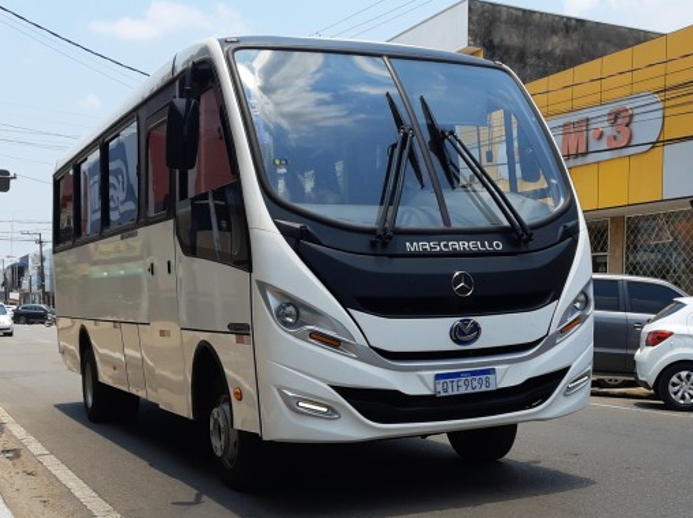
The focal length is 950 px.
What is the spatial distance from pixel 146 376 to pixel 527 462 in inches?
132

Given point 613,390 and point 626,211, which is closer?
point 613,390

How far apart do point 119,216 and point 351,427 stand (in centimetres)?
434

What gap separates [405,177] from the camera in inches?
240

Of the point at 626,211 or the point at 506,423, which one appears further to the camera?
the point at 626,211

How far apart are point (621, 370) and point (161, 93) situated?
28.1ft

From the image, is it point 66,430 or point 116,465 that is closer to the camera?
point 116,465

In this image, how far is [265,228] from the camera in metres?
5.73

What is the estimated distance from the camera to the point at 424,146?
6.25m

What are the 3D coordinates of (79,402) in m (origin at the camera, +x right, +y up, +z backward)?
(-3.74, -2.02, -13.18)

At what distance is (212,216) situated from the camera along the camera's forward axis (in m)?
6.46

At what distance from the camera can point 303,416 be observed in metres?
5.64

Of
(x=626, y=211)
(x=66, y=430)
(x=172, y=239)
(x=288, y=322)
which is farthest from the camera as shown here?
(x=626, y=211)

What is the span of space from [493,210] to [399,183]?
2.27ft

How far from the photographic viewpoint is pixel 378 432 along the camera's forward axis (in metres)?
5.70

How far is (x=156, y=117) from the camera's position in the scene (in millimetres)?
8014

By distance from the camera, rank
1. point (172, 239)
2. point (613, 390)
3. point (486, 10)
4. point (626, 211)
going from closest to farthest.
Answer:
point (172, 239)
point (613, 390)
point (626, 211)
point (486, 10)

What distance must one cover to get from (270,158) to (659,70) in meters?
17.4

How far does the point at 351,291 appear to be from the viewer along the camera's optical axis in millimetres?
5634

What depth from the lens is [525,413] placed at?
616 cm

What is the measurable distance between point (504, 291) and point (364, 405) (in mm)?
1171

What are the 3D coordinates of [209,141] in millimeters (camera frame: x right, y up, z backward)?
(-949, 816, -6559)

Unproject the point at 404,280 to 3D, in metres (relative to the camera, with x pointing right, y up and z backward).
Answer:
(0.35, -0.13, -5.74)
